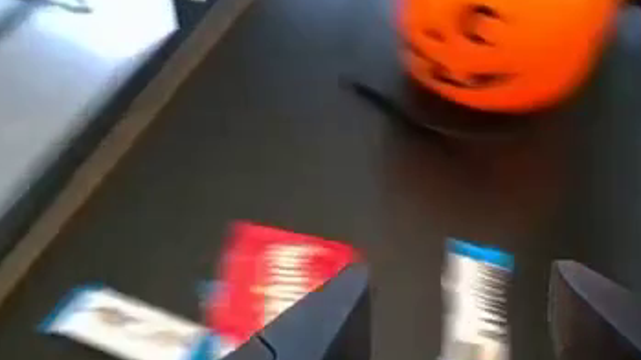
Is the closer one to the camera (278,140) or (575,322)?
(575,322)

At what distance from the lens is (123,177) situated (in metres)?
0.431

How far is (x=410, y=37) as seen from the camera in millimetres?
463

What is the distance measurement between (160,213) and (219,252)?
53 mm

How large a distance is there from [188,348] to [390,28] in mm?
354

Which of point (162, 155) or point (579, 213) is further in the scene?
point (162, 155)

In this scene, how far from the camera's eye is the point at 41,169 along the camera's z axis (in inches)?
16.51

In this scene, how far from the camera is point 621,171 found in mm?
434

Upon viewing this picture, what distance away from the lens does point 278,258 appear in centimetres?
37.0

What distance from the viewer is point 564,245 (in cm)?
38.8

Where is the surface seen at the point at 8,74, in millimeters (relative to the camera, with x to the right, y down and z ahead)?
(-910, -310, 1858)

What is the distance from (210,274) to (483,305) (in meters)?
0.169

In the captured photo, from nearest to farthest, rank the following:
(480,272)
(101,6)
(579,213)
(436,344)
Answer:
(436,344), (480,272), (579,213), (101,6)

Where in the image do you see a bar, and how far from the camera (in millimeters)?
(478,318), 341 millimeters

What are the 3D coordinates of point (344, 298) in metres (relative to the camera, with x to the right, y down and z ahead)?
(0.004, 0.018, 0.088)

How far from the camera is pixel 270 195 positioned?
0.419m

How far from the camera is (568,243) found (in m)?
0.388

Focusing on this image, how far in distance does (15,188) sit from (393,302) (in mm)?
257

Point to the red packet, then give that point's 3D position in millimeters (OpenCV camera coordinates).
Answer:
[276,274], at (-25, 57, 360)
